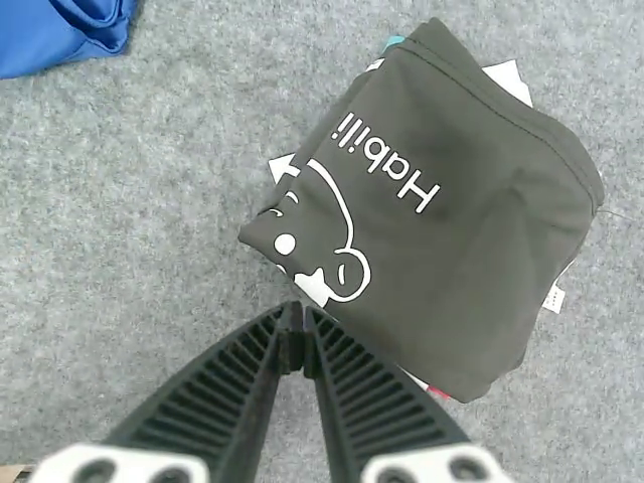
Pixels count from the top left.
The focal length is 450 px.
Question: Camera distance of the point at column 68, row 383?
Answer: Around 26.7 centimeters.

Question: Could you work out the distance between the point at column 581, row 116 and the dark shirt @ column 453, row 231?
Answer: 18.8 centimeters or so.

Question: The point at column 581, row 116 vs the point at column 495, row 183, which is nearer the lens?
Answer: The point at column 495, row 183 is closer to the camera.

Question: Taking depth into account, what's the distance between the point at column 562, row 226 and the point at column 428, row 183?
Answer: Close to 8.1 centimeters.

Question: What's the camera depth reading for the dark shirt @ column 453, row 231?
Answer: Maybe 24.9 centimeters.

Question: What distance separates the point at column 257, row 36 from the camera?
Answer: Looks like 28.6 centimeters.

